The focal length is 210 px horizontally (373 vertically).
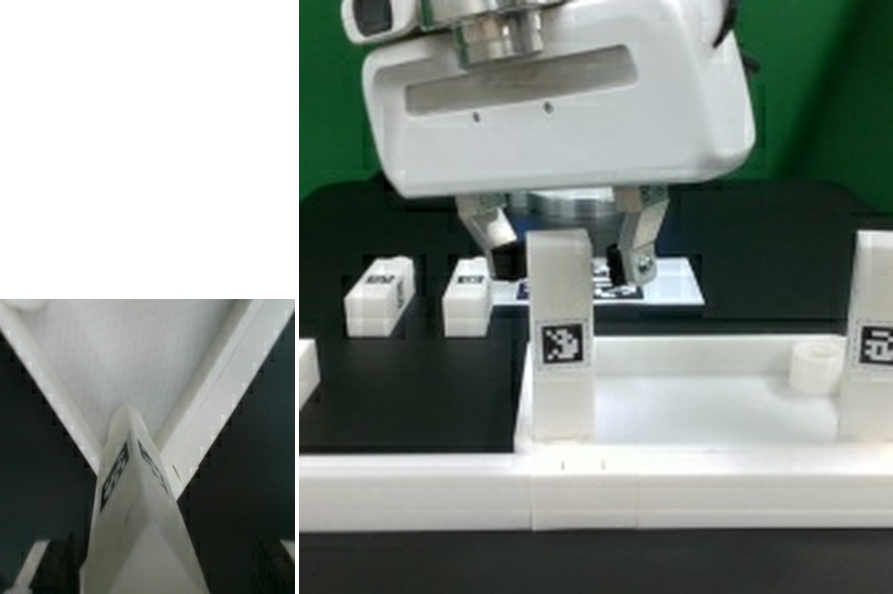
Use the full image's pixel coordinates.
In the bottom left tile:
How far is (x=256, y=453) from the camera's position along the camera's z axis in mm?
211

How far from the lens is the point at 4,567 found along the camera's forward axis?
190 mm

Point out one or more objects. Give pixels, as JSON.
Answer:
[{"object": "leg", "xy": [132, 497]}]

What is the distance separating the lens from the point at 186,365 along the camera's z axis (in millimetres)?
181

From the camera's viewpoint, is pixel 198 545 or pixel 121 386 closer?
pixel 121 386

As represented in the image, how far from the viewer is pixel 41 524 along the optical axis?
18.9cm

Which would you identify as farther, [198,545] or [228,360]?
[198,545]

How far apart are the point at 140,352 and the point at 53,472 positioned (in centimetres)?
9.5

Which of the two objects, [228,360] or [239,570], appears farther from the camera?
[239,570]

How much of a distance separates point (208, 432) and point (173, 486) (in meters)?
0.038

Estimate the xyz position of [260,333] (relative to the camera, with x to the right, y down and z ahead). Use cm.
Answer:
(8.5, -4.8, 16.1)

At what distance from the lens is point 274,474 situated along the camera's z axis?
21.9cm

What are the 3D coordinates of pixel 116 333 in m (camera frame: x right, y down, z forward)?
(-0.027, -0.050, 0.168)

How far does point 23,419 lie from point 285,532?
0.273 meters

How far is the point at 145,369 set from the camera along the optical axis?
176 millimetres

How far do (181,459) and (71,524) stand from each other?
0.107m

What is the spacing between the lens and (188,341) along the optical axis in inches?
7.02

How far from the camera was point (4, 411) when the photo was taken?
167mm
